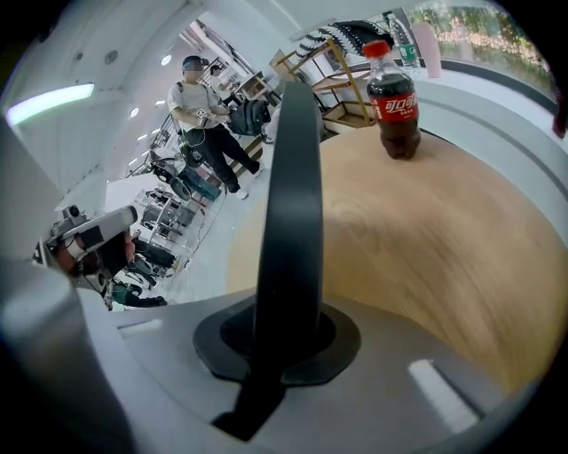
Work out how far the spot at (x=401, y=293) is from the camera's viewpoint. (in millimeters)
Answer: 101 millimeters.
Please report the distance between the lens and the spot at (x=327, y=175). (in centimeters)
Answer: 24.3 centimeters.
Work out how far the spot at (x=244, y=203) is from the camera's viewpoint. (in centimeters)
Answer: 156.1 centimeters.
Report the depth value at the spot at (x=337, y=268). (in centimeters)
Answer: 15.9 centimeters.
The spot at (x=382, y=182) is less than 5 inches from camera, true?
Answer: No.
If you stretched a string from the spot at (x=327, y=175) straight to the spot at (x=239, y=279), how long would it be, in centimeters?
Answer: 27.5 centimeters.
